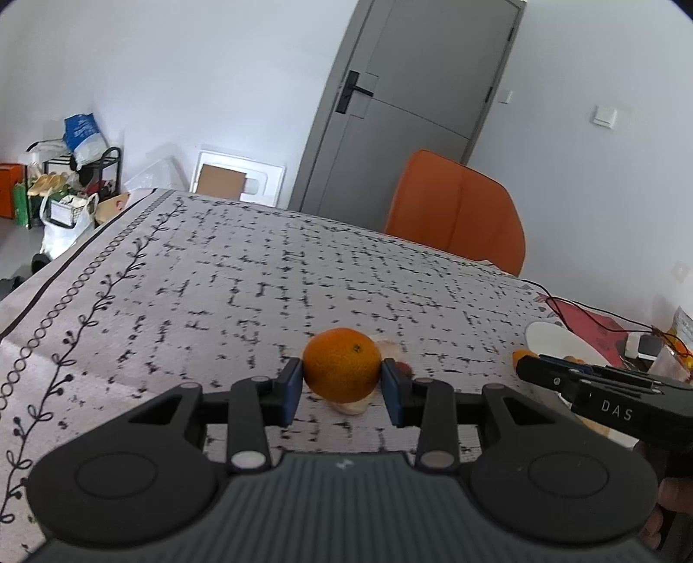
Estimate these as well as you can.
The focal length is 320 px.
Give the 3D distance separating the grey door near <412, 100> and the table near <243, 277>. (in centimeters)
approximately 157.5 cm
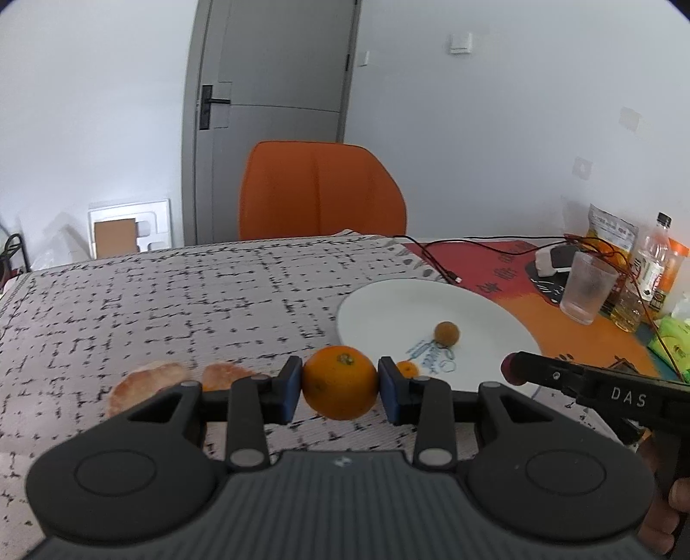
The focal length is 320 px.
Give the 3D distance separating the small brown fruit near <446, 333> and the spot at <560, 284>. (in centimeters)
approximately 42.4 cm
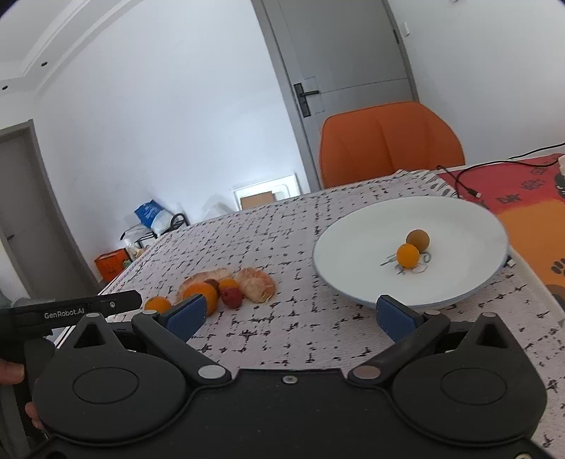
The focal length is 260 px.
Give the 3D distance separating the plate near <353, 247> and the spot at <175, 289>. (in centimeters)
approximately 26.0 cm
